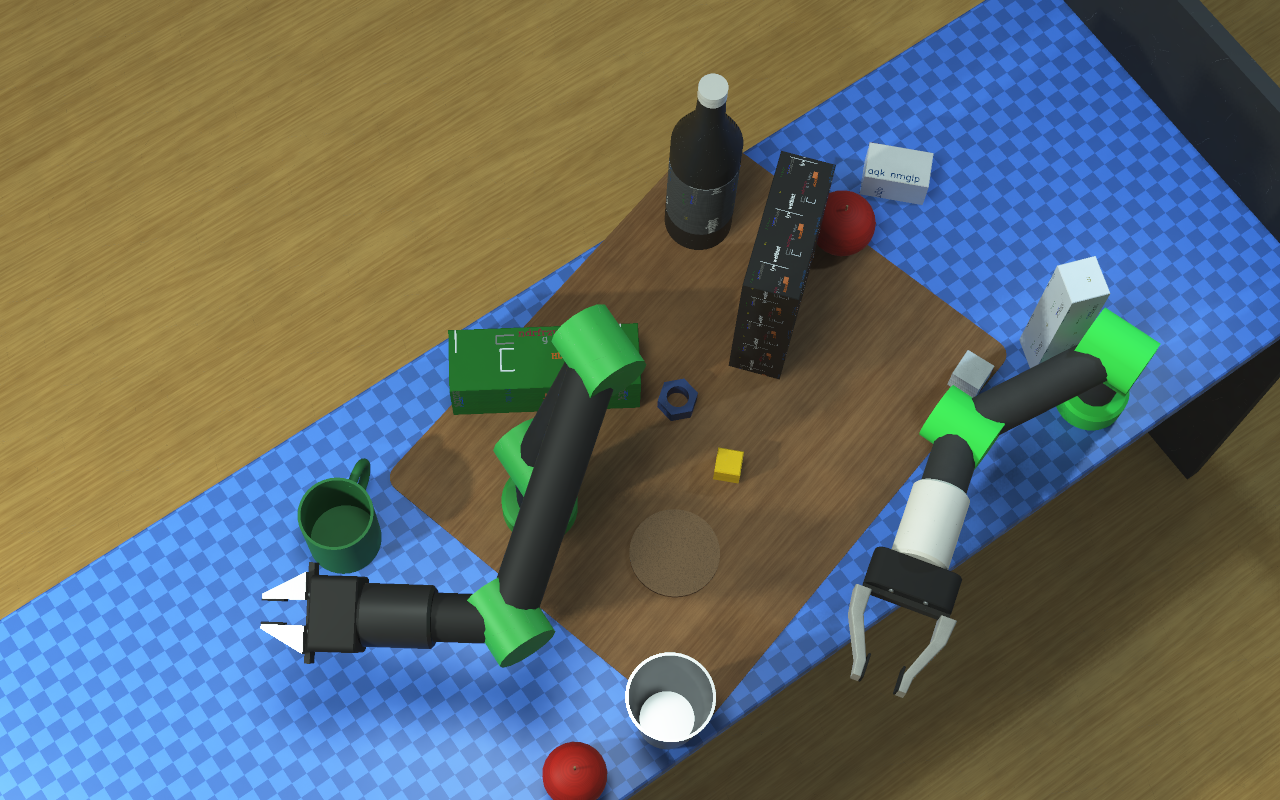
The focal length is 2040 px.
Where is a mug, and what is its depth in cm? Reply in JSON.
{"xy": [341, 522], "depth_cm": 217.0}
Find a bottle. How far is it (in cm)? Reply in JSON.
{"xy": [703, 170], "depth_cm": 211.8}
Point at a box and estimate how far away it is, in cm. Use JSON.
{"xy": [1065, 310], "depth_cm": 209.2}
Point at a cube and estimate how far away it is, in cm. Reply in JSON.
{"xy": [971, 374], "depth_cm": 221.3}
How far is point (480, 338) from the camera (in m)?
2.172
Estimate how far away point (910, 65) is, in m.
2.388
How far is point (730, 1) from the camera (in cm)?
311.7
